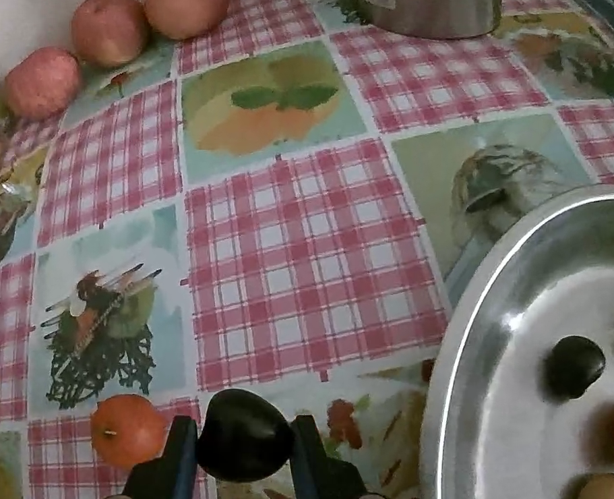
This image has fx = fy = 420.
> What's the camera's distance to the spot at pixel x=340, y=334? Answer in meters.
The camera is 0.192 m from the spot at pixel x=340, y=334.
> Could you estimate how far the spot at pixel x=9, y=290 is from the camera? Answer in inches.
It's roughly 9.9 in from the lens.
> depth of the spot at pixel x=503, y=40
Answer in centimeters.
Close to 27.3 cm.
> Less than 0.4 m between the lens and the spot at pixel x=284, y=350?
Yes
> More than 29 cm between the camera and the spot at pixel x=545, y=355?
No
